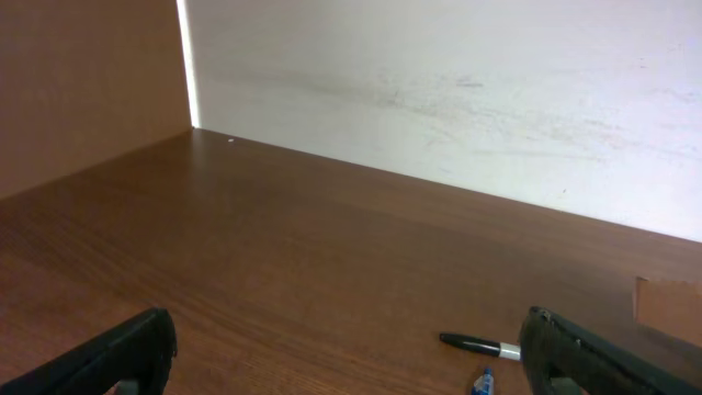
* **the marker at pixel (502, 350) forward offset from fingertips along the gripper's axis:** 6 inches
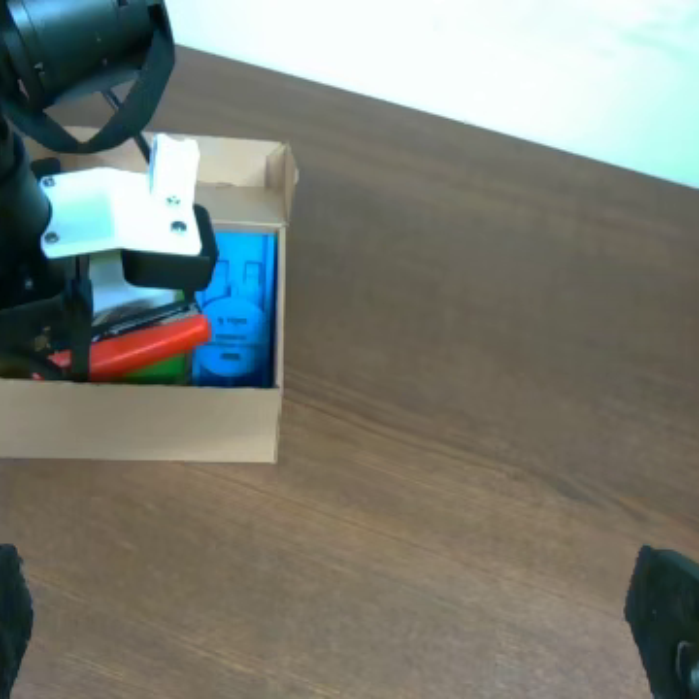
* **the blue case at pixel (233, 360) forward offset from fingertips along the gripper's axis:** 12 inches
